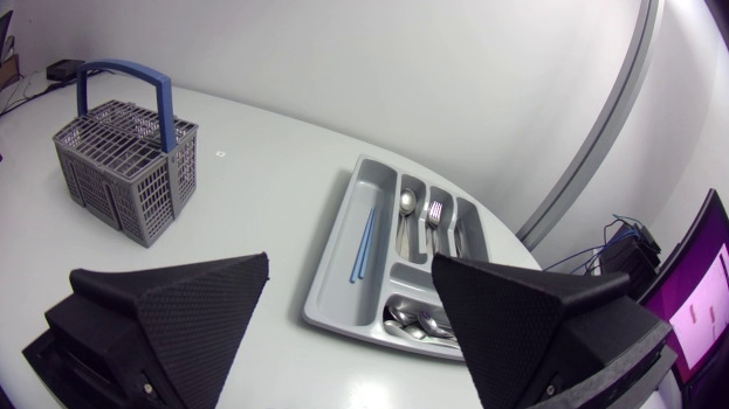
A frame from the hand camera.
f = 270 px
Q: Of the two, the spot at pixel (276, 184) and the fork located at (434, 217), which one is farther back?
A. the spot at pixel (276, 184) B. the fork located at (434, 217)
A: B. the fork located at (434, 217)
Q: Length of the straight line joining the fork located at (434, 217) and the spot at pixel (193, 182)?
A. 0.458 meters B. 0.226 meters C. 0.112 meters D. 0.055 meters
A: A. 0.458 meters
Q: From this vantage point, how far off is the spoon located at (407, 212)?
A. 0.522 meters B. 1.071 meters
A: A. 0.522 meters
Q: From the camera, how far is the spot at pixel (256, 334)?
A. 0.500 meters B. 0.258 meters
A: B. 0.258 meters
Q: depth from camera for the spot at pixel (445, 304)
A. 0.343 meters B. 0.187 meters C. 0.102 meters D. 0.627 meters
A: C. 0.102 meters
